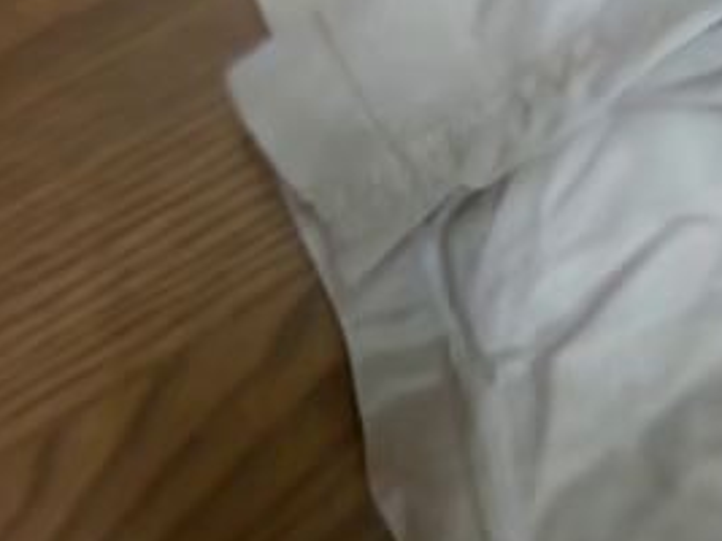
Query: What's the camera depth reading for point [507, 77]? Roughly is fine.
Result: ~23 cm
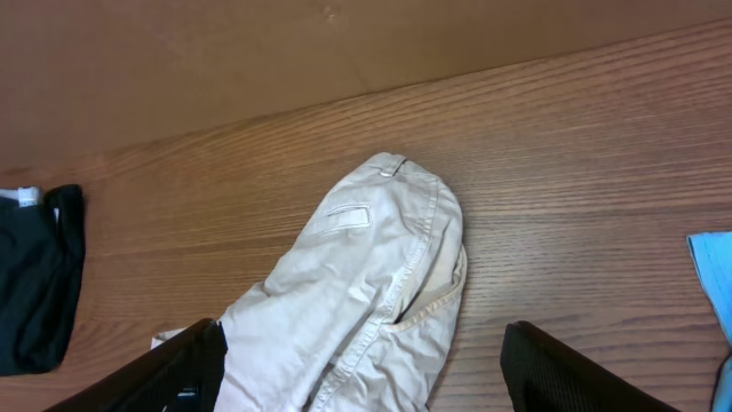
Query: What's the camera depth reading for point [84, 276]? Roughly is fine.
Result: ~52 cm
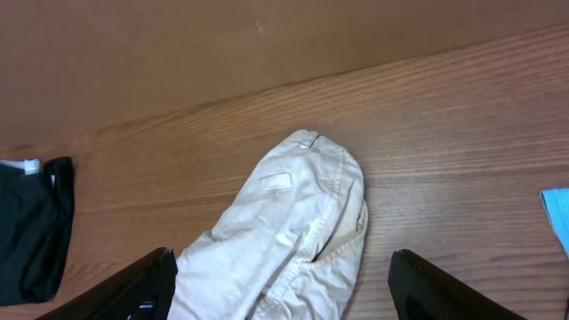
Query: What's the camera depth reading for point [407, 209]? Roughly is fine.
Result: ~34 cm
